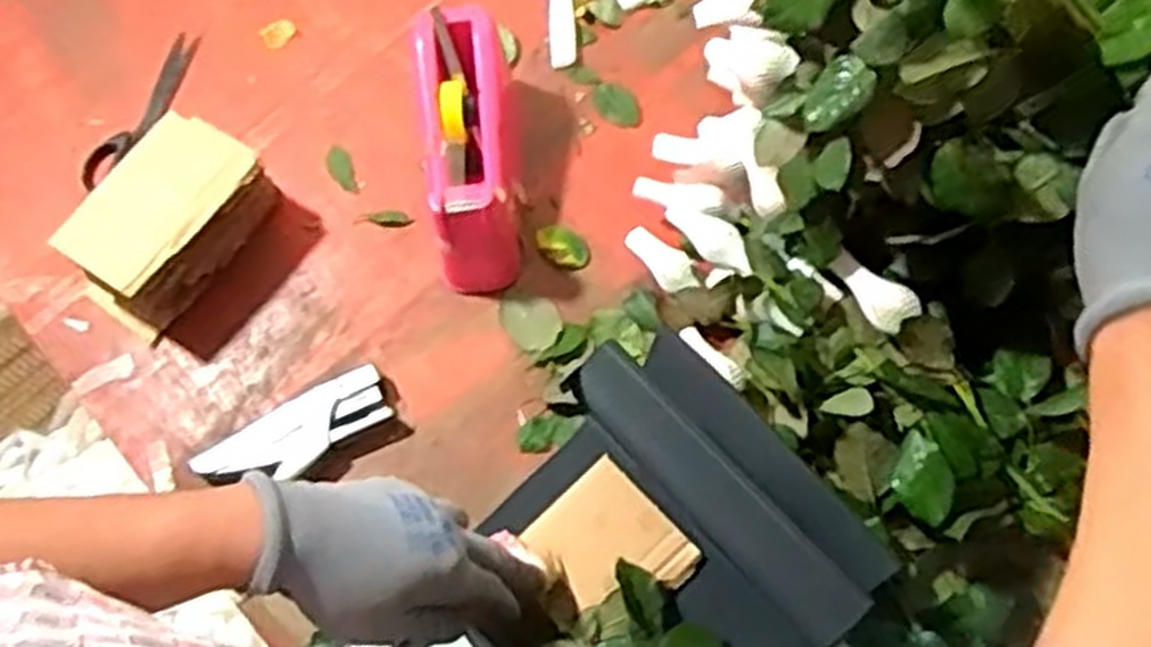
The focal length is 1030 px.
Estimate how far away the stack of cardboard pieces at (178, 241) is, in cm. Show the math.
Opposite edges: (238, 139), (95, 302)
Real size: about 16.9 cm
Size in the image = sqrt((238 - 95)^2 + (302 - 139)^2) = 217 px
Distance = focal length * real size / size in the image = 1030 * 16.9 / 217 = 80.2 cm
